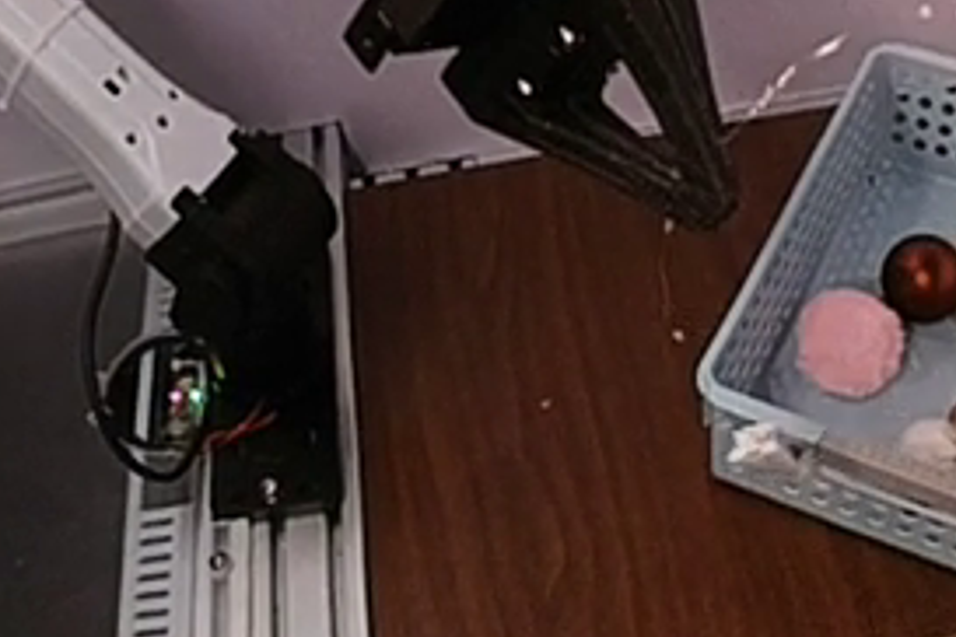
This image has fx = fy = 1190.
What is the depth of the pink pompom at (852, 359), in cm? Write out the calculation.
Actual span ≈ 5.4 cm
Edge pixels: (852, 292), (852, 397)
Apparent span = 397 − 292 = 105 px
Depth = focal length × actual span / apparent span = 1190 × 5.4 / 105 = 61.2 cm
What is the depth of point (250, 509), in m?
0.60
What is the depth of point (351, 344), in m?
0.69
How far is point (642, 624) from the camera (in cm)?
53.2
